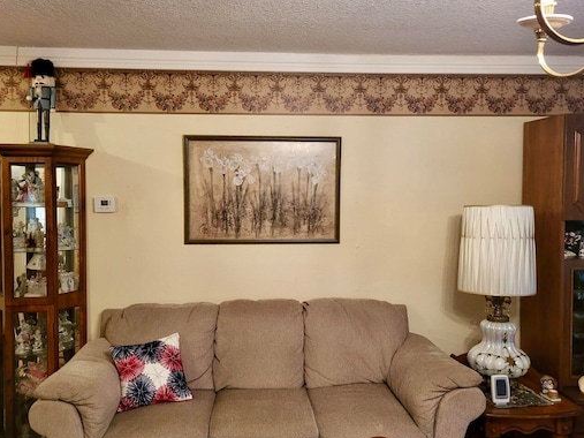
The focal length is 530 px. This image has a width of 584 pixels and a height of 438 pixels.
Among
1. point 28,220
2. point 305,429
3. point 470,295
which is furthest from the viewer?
point 470,295

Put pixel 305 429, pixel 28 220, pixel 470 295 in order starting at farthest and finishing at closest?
pixel 470 295 → pixel 28 220 → pixel 305 429

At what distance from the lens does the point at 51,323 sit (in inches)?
116

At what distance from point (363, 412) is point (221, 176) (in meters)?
1.66

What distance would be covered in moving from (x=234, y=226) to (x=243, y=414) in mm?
1245

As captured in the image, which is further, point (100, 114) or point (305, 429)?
point (100, 114)

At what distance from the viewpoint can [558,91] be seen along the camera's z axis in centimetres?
360

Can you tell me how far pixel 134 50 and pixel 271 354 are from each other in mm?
2028

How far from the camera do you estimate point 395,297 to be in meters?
3.55

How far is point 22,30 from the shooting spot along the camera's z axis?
116 inches

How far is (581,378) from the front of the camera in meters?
3.07

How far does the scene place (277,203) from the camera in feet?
11.3

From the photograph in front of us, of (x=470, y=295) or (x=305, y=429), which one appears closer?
(x=305, y=429)

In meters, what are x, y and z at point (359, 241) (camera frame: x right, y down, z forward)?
(0.45, 0.15, 3.52)

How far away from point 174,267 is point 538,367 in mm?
2372

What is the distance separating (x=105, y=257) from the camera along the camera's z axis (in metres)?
3.35

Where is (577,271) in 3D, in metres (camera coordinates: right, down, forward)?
(1.65, 0.31, 3.13)

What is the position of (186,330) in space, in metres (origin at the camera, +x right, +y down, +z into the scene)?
(-0.62, 0.65, 3.07)

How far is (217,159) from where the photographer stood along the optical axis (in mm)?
3404

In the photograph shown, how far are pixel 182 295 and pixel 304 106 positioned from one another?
1453mm

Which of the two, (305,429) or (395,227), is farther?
(395,227)

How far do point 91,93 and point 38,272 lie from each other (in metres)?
1.16

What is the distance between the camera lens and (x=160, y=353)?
9.30ft
